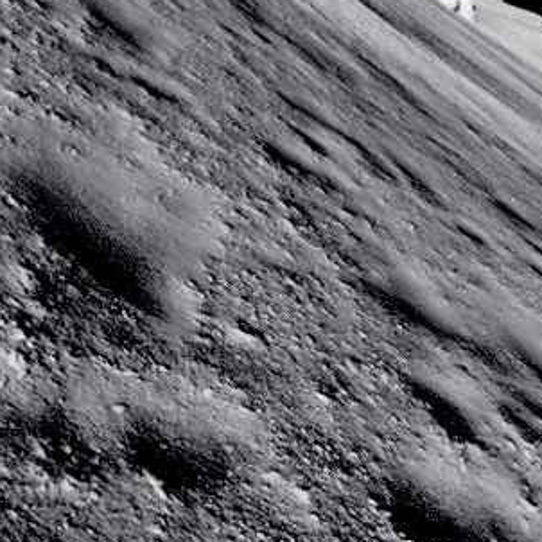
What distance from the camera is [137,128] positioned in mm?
4864

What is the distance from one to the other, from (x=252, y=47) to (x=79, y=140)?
5.61 m

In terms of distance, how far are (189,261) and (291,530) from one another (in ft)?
6.02

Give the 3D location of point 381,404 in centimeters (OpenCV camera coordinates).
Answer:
(69, 83, 342)

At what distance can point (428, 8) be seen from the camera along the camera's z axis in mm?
57113

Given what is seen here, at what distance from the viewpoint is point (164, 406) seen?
2.65 metres

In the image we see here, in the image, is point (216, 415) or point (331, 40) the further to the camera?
point (331, 40)

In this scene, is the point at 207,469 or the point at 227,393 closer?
the point at 207,469

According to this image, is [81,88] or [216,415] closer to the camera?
[216,415]

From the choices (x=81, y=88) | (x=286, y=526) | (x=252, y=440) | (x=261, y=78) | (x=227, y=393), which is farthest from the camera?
(x=261, y=78)

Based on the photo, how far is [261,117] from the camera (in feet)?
22.0

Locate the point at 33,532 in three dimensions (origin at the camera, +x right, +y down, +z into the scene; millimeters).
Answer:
(-759, 860, 1966)

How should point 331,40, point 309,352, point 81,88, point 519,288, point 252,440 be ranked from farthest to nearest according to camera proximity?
point 331,40 → point 519,288 → point 81,88 → point 309,352 → point 252,440

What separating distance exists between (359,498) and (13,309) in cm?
180

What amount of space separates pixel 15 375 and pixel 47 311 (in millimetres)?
436

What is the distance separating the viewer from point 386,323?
4292 mm

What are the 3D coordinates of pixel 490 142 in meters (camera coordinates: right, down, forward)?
(5.71, -3.30, 14.40)

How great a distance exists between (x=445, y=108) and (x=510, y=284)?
31.6 feet

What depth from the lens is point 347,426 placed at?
3.11 m

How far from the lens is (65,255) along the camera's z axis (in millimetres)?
3195

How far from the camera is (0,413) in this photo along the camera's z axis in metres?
2.28

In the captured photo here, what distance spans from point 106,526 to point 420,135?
9.82 meters

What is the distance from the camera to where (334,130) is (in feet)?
26.0
